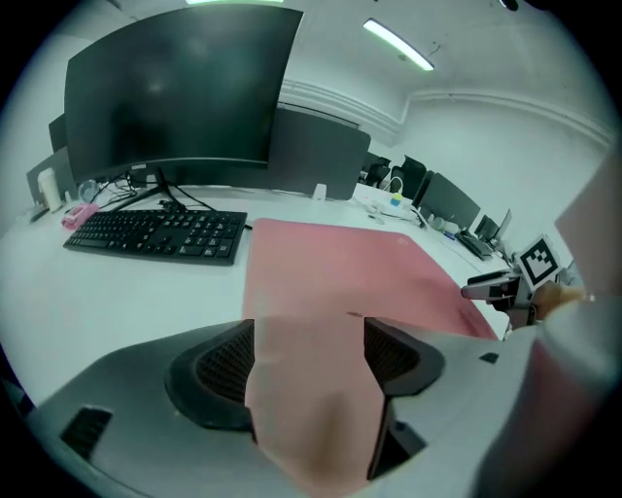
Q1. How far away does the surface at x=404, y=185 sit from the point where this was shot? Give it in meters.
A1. Roughly 1.349 m from the viewpoint.

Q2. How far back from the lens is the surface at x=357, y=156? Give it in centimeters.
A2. Close to 41.8 cm.

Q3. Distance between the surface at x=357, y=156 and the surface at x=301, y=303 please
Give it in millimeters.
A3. My estimate is 469 mm.

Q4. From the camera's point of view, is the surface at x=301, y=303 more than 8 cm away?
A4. Yes

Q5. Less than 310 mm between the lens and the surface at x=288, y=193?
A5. No

